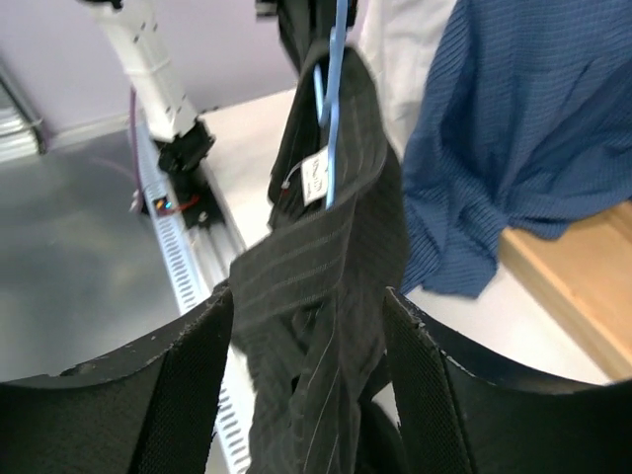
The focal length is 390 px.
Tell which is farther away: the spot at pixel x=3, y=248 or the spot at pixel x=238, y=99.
It's the spot at pixel x=238, y=99.
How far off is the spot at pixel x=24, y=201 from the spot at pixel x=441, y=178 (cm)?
My estimate is 76.9 cm.
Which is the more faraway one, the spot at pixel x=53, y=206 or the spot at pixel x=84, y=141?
The spot at pixel x=84, y=141 lies farther out.
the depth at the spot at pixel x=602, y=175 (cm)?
It's roughly 64.2 cm from the lens.
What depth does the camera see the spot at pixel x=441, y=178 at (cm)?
Looks like 65.4 cm.
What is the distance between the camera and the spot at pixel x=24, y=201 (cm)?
72.3 cm, roughly.
